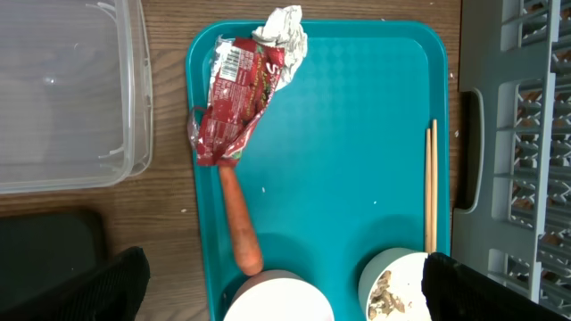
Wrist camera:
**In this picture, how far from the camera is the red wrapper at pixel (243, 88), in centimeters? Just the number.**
29.4

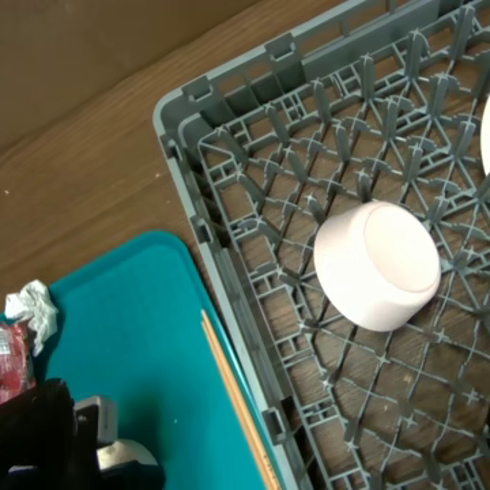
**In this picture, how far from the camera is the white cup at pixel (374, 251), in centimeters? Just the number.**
36.2

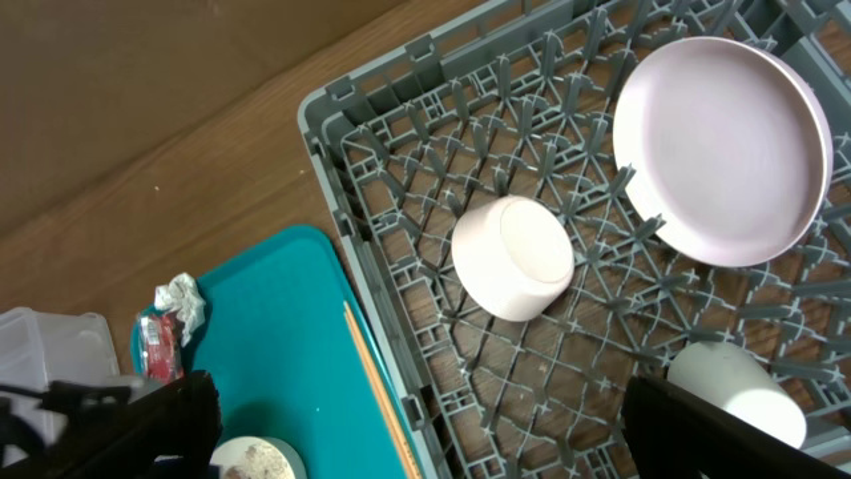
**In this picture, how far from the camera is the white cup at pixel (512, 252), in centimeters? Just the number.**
36.5

